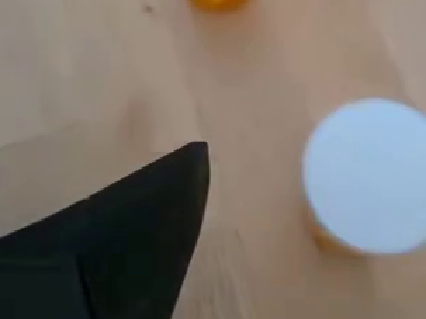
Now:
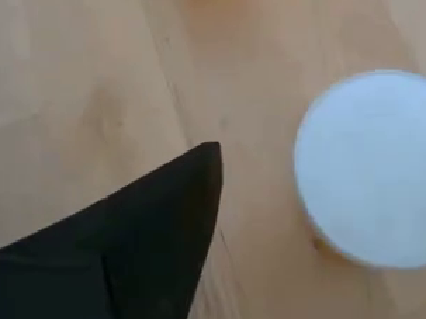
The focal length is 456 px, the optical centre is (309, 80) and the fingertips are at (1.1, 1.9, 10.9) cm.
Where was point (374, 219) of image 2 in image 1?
[365, 211]
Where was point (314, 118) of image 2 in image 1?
[320, 137]
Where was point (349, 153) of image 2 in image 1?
[347, 164]
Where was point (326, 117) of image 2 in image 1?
[330, 135]
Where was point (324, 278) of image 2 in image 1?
[322, 268]
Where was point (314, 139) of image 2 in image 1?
[321, 154]
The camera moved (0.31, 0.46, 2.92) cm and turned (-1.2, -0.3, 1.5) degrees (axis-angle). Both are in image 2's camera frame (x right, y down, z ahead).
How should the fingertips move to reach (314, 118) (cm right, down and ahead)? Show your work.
Match in image 1: (320, 137)
Lens distortion: small
Without the rotation = (320, 137) rotated by (1.2, 0.3, -1.5) degrees = (324, 127)
Shift in x = 324 − 314 = 10 px
Pixels from centre = 324 − 309 = 15 px
Depth = (focal length × move right − pixels from centre × move ahead) / shift = (456 × 0.31 − 15 × 2.92) / 10 = (141.36 − 43.8) / 10 = 97.56 / 10 = 9.8 cm
Right of the camera = (x − centre x) × depth / focal length = (314 − 309) × 9.8 / 456 = 0.1 cm
Down from the camera = (y − centre y) × depth / focal length = (118 − 80) × 9.8 / 456 = 0.8 cm
From the fingertips = (right, down, depth) − fingertips = (0.1, 0.8, 9.8) − (1.1, 1.9, 10.9) = (-1.0, -1.1, -1.1) cm
Between the fingers? maybe
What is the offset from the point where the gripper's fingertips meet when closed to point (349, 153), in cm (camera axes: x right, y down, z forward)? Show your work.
Match in image 1: (347, 164)
Lens distortion: small
Without the rotation = (347, 164) rotated by (1.2, 0.3, -1.5) degrees = (351, 153)
Shift in x = 351 − 349 = 2 px, too small to triangulate
Depth ≈ 10.1 cm
Right of the camera = (x − centre x) × depth / focal length = (349 − 309) × 10.1 / 456 = 0.9 cm
Down from the camera = (y − centre y) × depth / focal length = (153 − 80) × 10.1 / 456 = 1.6 cm
From the fingertips = (right, down, depth) − fingertips = (0.9, 1.6, 10.1) − (1.1, 1.9, 10.9) = (-0.2, -0.3, -0.8) cm
Between the fingers? yes
